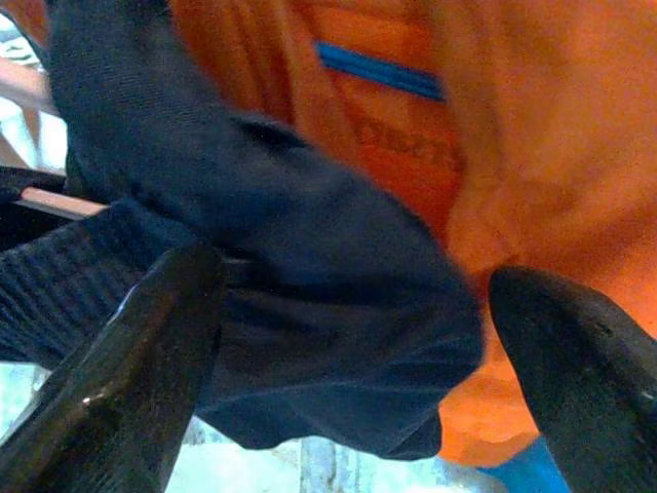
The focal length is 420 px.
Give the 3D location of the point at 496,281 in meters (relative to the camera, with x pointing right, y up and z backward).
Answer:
(0.037, -0.008, -0.096)

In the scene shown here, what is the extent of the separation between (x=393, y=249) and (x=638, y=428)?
0.175ft

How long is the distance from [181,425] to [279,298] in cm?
3.8

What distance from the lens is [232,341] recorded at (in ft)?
0.349

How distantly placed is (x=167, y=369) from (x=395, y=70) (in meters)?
0.096

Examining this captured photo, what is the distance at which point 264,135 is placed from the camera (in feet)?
0.304

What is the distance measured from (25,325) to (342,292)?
3.35 inches

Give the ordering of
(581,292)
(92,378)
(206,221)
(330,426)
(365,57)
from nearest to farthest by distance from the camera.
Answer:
(92,378) → (581,292) → (206,221) → (365,57) → (330,426)

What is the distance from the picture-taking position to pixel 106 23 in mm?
89

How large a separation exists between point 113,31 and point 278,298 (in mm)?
70

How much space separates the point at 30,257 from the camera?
0.107 m

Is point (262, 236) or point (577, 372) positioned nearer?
point (577, 372)

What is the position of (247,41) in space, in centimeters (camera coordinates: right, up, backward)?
(-2.6, 6.1, -12.3)

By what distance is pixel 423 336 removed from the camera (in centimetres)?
10.2

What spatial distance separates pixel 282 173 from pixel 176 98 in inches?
1.09

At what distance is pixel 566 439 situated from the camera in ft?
0.238

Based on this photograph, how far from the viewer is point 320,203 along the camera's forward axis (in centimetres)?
9.1

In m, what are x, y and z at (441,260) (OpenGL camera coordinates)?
(0.025, -0.003, -0.098)

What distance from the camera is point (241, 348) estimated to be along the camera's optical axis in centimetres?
10.4

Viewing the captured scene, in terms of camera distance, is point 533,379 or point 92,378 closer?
point 92,378

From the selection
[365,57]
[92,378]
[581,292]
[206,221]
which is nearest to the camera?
[92,378]

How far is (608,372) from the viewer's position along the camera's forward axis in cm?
6.3
